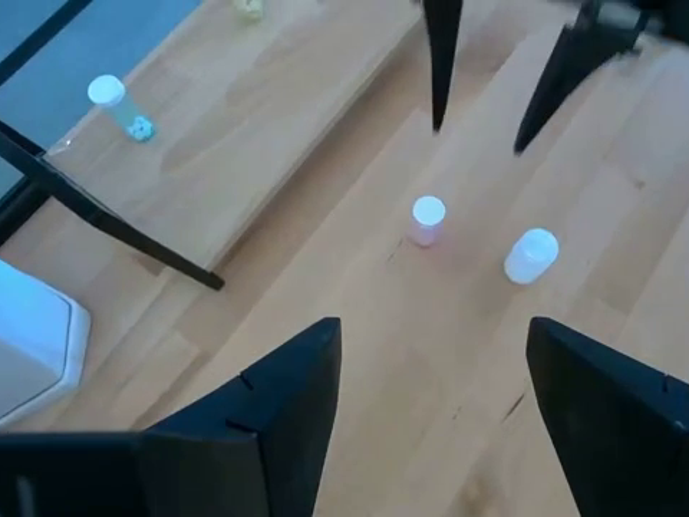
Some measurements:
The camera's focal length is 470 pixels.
* **fingertip aim correction toward the small bottle at pixel column 106, row 92:** 24.1 cm to the left, then 5.8 cm up
* **camera depth of the small bottle at pixel column 106, row 92:** 37.2 cm
